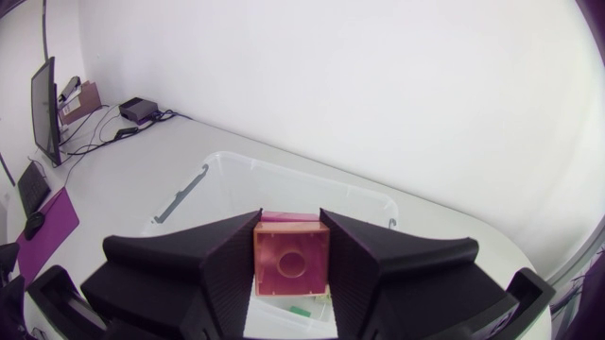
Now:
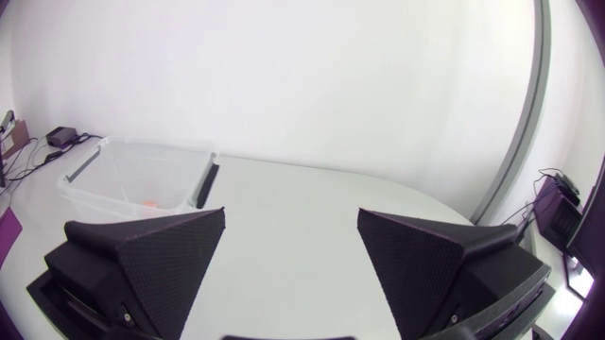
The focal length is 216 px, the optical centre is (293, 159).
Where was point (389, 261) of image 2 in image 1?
on the gripper
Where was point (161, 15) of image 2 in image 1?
out of view
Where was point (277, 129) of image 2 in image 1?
[419, 157]
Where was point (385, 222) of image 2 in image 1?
on the gripper
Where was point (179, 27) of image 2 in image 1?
[314, 6]
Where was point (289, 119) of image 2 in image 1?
[436, 149]
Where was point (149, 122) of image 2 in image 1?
[259, 112]
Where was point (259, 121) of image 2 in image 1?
[403, 143]
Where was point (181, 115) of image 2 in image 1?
[306, 115]
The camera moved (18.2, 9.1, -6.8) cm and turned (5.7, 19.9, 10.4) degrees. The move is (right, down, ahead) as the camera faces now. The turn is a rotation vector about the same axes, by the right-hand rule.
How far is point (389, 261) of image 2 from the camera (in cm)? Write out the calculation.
Same point in image 1: it moves with the camera, so can't triangulate
Depth ~ 7.1 cm
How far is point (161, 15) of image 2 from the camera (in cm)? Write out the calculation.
Same point in image 1: out of view, so can't triangulate
Depth ~ 44.7 cm
